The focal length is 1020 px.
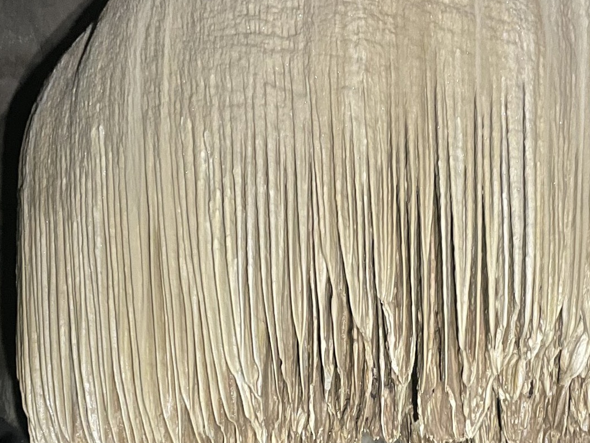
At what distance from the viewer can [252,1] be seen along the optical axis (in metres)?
3.30

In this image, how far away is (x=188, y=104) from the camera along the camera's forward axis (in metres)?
3.30

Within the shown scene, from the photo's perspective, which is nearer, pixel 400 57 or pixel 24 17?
pixel 400 57

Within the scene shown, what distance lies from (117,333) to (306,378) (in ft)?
2.22

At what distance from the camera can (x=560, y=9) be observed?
133 inches

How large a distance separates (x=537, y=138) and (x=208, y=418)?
141 centimetres

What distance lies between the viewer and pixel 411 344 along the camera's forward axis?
344cm

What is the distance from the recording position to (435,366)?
3556 millimetres

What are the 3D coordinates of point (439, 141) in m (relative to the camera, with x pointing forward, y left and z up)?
(3.18, -0.45, 0.24)

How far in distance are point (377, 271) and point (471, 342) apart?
0.46m

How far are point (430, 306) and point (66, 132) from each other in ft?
4.56

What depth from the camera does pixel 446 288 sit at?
10.6 ft

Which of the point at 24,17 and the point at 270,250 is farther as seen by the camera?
the point at 24,17

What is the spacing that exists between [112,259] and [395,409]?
4.36 ft

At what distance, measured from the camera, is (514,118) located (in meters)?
3.19

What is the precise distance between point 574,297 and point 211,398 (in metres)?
1.22

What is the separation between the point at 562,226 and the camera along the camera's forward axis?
3225 millimetres

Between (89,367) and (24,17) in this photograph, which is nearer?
(89,367)

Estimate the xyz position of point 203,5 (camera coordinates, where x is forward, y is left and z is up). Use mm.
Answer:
(3362, 291, 683)

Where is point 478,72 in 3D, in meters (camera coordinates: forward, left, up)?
(3.20, -0.57, 0.46)

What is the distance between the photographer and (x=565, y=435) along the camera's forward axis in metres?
4.36
